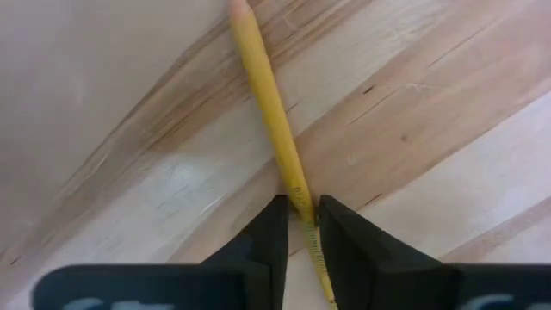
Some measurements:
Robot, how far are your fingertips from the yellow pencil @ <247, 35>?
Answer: Close to 2.6 in.
